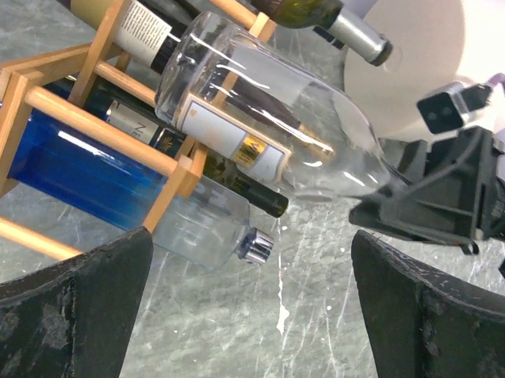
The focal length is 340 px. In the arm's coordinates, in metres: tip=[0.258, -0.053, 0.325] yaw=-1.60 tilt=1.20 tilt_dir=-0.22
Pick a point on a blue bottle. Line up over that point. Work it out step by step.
Blue bottle: at (73, 168)
Where the gripper would land: (147, 265)
Gap right in the image ≈ -0.085 m
Gap up in the image ≈ 0.064 m
Image right, in the arm's axes = (cos(yaw), sin(yaw)) = (cos(-1.60), sin(-1.60)) = (-0.029, -1.000)
Image up, in the arm's axes = (-sin(yaw), cos(yaw)) = (1.000, -0.029)
Move = gap right × image right + gap up × image up = -0.085 × (-0.029, -1.000) + 0.064 × (1.000, -0.029) = (0.066, 0.083) m
Goal = tip + move = (0.258, -0.053) + (0.066, 0.083) = (0.324, 0.030) m
Distance to move = √(0.066² + 0.083²) = 0.106 m
Lined up before moving (within 0.02 m)? 0.106 ≥ 0.02, so no
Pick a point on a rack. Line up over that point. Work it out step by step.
Rack: at (19, 77)
Where the gripper would land: (147, 265)
Gap right in the image ≈ -0.114 m
Gap up in the image ≈ 0.090 m
Image right, in the arm's axes = (cos(yaw), sin(yaw)) = (cos(-1.60), sin(-1.60)) = (-0.029, -1.000)
Image up, in the arm's axes = (-sin(yaw), cos(yaw)) = (1.000, -0.029)
Move = gap right × image right + gap up × image up = -0.114 × (-0.029, -1.000) + 0.090 × (1.000, -0.029) = (0.093, 0.111) m
Goal = tip + move = (0.258, -0.053) + (0.093, 0.111) = (0.351, 0.058) m
Distance to move = √(0.093² + 0.111²) = 0.145 m
Lined up before moving (within 0.02 m)? 0.145 ≥ 0.02, so no
